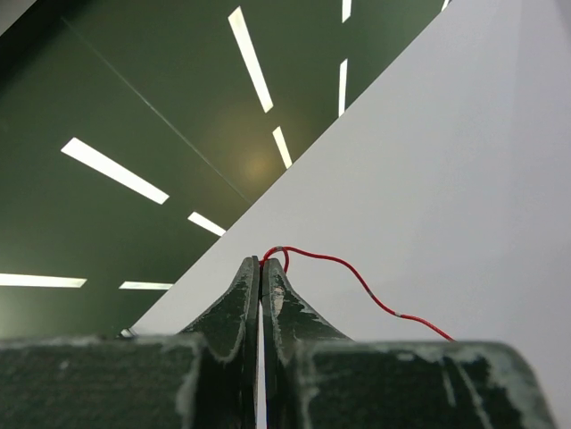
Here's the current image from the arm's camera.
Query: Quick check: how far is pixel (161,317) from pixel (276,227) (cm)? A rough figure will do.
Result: 30 cm
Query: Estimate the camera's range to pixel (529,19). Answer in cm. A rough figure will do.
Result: 79 cm
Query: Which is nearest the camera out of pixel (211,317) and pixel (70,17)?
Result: pixel (211,317)
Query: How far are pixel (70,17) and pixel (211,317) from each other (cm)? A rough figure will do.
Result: 127 cm
